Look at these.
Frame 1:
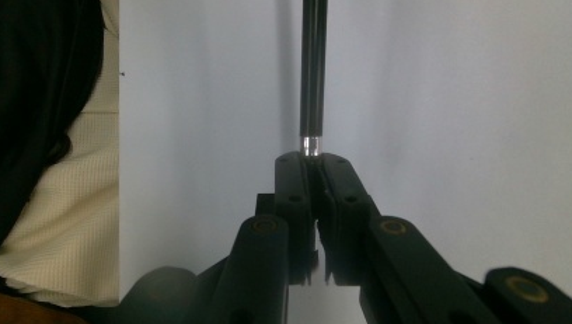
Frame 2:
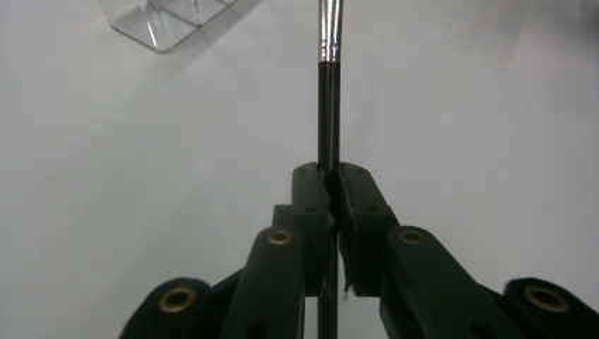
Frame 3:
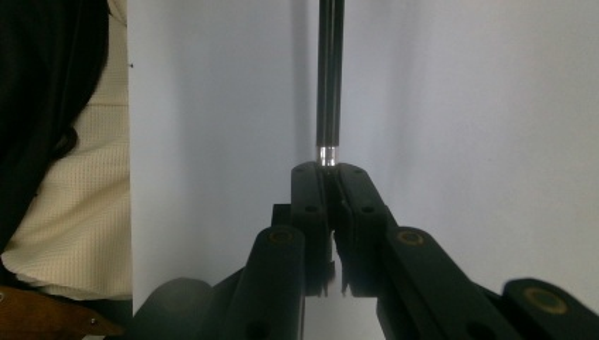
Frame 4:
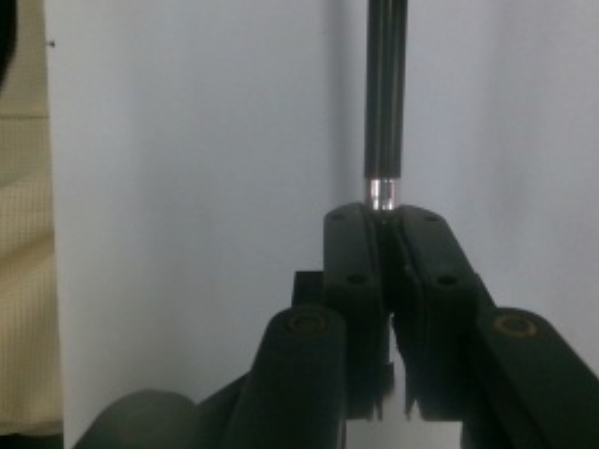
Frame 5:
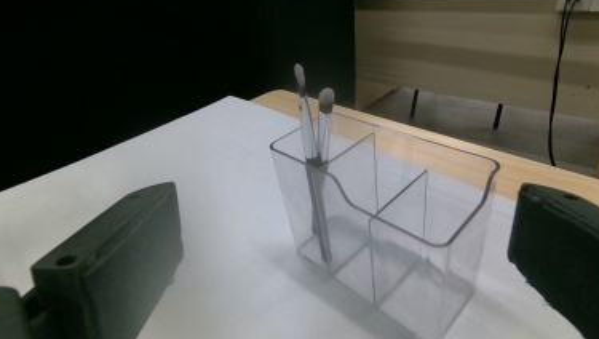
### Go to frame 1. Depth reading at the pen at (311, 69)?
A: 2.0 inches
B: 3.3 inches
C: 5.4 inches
B

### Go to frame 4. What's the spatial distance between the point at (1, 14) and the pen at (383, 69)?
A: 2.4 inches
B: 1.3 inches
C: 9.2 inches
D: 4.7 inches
C

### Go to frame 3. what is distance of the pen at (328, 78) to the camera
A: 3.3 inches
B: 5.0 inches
A

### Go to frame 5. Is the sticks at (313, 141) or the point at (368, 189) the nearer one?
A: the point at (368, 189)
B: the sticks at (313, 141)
B

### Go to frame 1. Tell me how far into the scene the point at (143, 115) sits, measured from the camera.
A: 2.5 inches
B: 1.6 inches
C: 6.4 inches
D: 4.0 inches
C

